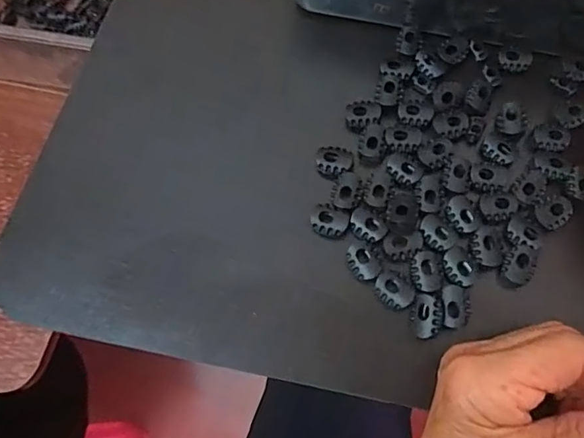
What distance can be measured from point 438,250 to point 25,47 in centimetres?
57.1

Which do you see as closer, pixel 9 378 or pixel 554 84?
pixel 554 84

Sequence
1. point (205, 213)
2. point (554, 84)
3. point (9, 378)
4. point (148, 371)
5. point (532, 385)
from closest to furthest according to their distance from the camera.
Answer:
1. point (532, 385)
2. point (554, 84)
3. point (205, 213)
4. point (9, 378)
5. point (148, 371)

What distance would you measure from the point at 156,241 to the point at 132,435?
72.9cm

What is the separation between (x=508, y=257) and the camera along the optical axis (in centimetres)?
26.0

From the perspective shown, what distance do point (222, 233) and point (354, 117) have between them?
13.7cm

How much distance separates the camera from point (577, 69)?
0.912 feet

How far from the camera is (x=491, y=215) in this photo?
26.8cm

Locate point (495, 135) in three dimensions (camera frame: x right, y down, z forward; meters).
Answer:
(0.120, -0.049, 0.279)

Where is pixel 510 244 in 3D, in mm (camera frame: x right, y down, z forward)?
(119, 14, 262)

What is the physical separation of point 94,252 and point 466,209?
0.720 feet

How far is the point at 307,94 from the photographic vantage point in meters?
0.37

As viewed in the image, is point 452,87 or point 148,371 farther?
point 148,371

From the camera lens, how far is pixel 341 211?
0.923 feet

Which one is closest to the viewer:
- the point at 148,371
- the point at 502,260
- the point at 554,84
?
the point at 502,260

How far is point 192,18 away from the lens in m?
0.36

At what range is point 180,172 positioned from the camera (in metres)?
0.35

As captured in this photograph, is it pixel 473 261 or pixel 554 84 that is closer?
pixel 473 261

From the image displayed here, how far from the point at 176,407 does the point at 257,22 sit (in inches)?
32.42

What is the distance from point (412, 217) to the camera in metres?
0.27

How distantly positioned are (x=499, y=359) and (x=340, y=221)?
112 millimetres

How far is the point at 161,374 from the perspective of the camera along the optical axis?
3.232 feet

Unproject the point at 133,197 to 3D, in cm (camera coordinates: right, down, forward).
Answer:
(-9.6, -1.5, 33.5)
